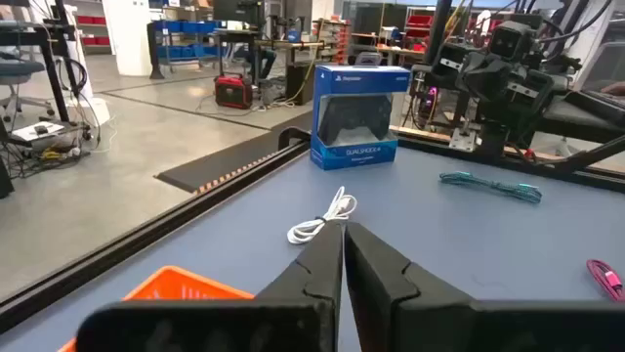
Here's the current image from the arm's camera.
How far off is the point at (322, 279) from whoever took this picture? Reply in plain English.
I'd estimate 7 cm.
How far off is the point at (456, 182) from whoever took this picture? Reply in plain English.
I'd estimate 63 cm.
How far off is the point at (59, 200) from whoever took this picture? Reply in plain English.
I'd estimate 236 cm.
